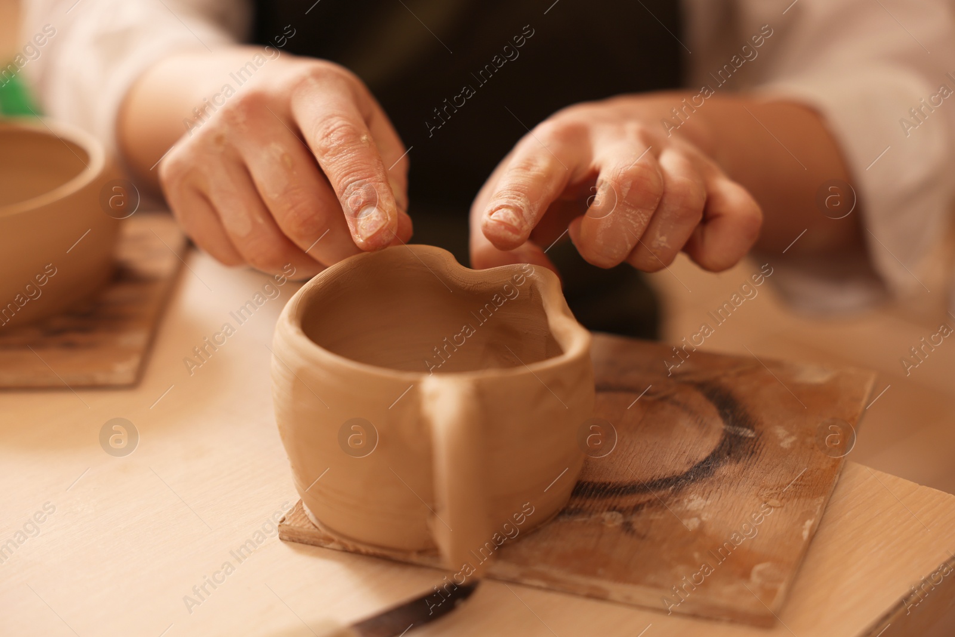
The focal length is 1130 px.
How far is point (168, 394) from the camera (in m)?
0.440
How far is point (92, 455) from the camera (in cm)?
40.5
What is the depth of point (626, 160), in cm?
41.2
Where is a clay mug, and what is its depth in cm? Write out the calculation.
Position in the image: (430, 400)
Opposite edges: (275, 340), (582, 460)
Span in the image = √((582 - 275)² + (460 - 340)²) = 330 px
Physical span ≈ 10.0 cm
Depth = focal length · physical span / span in the image = 1130 · 10.0 / 330 = 34.2 cm
